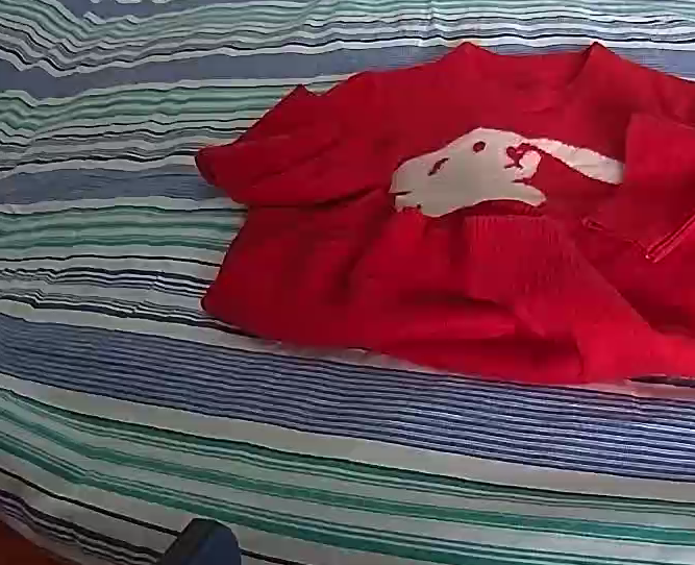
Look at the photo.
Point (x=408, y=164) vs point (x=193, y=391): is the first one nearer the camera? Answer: No.
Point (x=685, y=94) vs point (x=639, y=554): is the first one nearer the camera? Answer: No.
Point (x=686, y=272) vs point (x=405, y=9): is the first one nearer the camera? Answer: Yes.
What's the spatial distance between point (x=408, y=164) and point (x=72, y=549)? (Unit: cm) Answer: They're about 35.6 centimetres apart.
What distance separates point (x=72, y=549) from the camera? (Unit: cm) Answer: The camera is 33.6 centimetres from point (x=72, y=549).
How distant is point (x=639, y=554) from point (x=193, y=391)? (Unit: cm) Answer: My estimate is 26.5 centimetres.
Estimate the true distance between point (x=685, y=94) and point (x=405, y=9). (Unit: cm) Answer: Around 35.2 centimetres.
